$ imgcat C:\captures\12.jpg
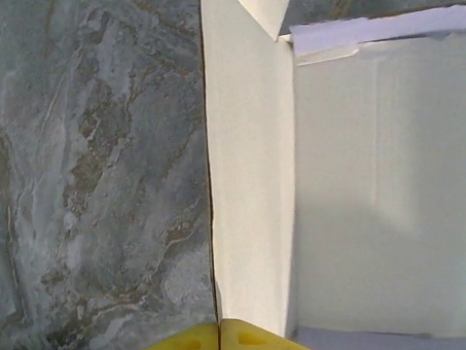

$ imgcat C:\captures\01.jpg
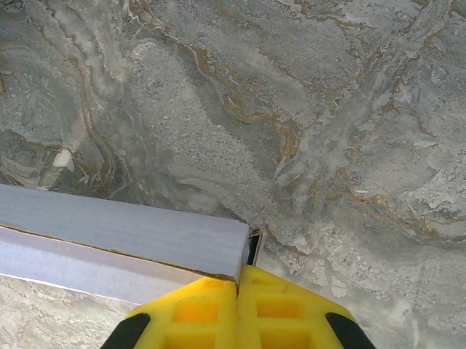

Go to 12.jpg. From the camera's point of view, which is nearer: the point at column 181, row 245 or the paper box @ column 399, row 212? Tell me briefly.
Looks like the paper box @ column 399, row 212.
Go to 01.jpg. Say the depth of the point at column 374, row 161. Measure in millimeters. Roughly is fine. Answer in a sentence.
Its depth is about 216 millimeters.
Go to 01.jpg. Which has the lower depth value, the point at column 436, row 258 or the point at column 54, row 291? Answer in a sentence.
The point at column 436, row 258 sits closer.
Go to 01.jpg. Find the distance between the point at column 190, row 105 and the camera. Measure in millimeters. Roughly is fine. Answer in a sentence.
That's 239 millimeters.
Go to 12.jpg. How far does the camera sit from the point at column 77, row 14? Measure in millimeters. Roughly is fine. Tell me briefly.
Depth: 307 millimeters.
